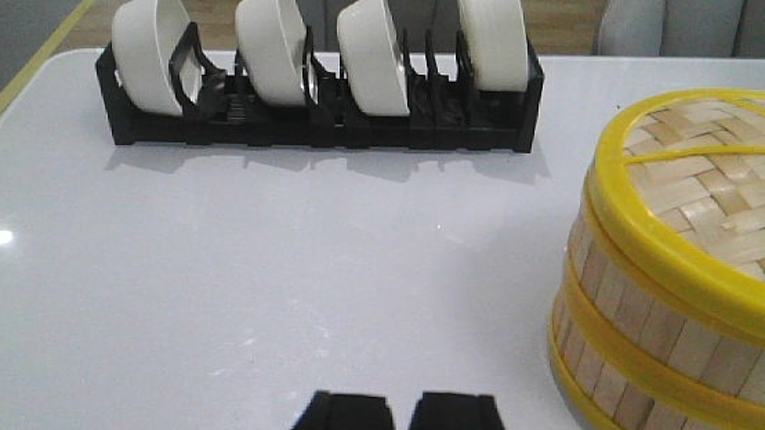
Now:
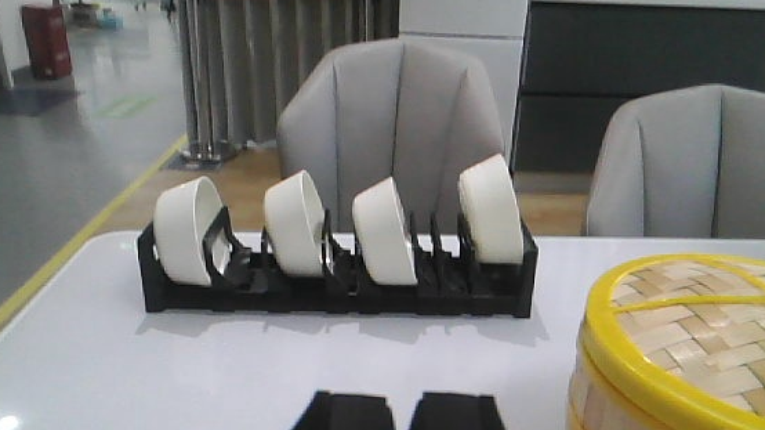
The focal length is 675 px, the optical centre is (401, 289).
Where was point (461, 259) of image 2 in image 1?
[459, 84]
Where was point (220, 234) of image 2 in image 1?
[189, 54]
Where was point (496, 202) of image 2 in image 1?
[500, 19]
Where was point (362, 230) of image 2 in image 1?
[348, 52]
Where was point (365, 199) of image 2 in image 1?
[351, 15]
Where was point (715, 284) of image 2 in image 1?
[742, 129]
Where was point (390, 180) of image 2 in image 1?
out of view
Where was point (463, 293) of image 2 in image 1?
[459, 125]
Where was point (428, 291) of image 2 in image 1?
[422, 122]
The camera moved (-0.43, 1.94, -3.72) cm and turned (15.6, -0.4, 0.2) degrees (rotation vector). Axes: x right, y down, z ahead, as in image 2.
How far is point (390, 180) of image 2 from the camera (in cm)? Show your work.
Same point in image 1: out of view, so can't triangulate
Depth by eye ≈ 71.8 cm
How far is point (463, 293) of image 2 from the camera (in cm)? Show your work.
Same point in image 1: (459, 125)
Lens distortion: small
With the camera's turn undone = (459, 125) rotated by (-15.6, 0.4, -0.2) degrees = (462, 312)
Parallax in y = 312 - 293 = 19 px
Pixels from centre = 312 - 289 = 23 px
Depth = (focal length * move down - pixels from centre * move ahead) / parallax = (675 * 1.94 - 23 * (-3.72)) / 19 = (1309.5 - (-85.56)) / 19 = 1395.06 / 19 = 73.4 cm
